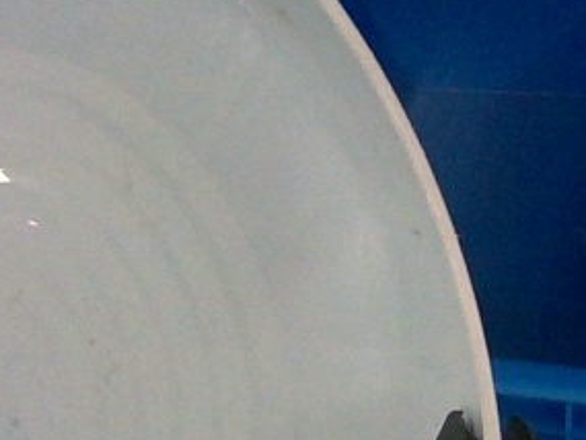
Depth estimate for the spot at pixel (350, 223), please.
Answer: Around 4.0 inches
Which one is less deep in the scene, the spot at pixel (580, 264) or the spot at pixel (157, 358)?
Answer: The spot at pixel (157, 358)
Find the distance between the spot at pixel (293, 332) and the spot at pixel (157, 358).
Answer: Around 0.9 inches
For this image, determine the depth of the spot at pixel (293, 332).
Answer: Around 4.4 inches
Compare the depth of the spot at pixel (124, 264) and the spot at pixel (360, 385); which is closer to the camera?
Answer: The spot at pixel (360, 385)
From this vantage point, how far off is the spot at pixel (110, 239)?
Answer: Around 4.9 inches
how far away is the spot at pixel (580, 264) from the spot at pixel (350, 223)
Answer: Around 19.1 inches
